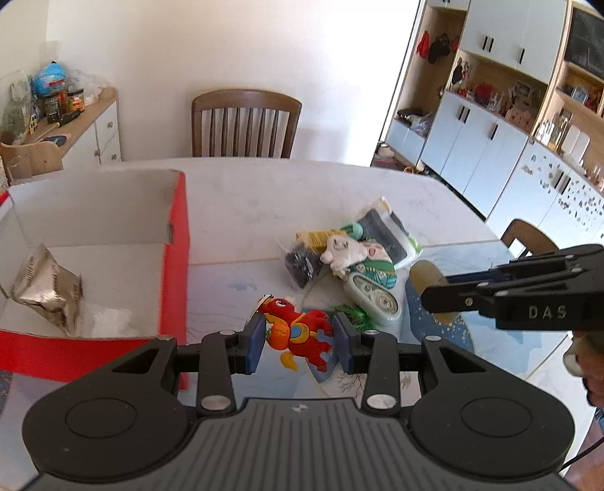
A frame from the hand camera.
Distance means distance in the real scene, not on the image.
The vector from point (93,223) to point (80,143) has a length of 48.9 cm.
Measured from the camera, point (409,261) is 38.4 cm away.
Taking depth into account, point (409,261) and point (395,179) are 34.0 cm apart.
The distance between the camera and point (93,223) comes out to 30.3 cm.
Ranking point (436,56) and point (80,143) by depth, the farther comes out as point (436,56).
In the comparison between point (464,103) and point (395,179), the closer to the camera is point (395,179).
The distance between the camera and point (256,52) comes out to 93.7 cm.
